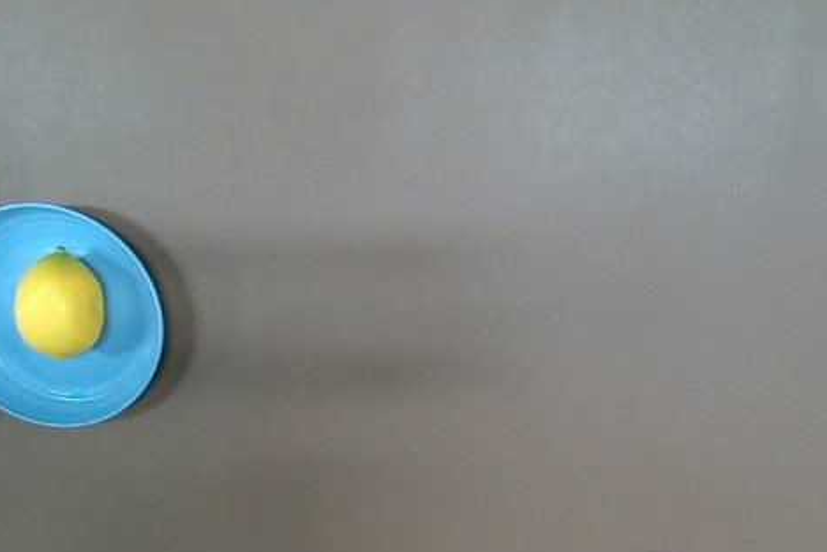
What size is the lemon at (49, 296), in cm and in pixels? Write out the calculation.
Physical size ≈ 7.6 cm
Edges: (25, 272), (94, 342)
Apparent size = sqrt((94 - 25)^2 + (342 - 272)^2) = 98 px
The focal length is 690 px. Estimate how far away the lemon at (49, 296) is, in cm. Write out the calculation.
Distance = focal length * physical size / apparent size = 690 * 7.6 / 98 = 53.5 cm
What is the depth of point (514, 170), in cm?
57.5
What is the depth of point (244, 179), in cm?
57.9
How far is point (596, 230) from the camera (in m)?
0.586
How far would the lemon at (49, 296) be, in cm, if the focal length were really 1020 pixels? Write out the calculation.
Distance = focal length * physical size / apparent size = 1020 * 7.6 / 98 = 79.1 cm
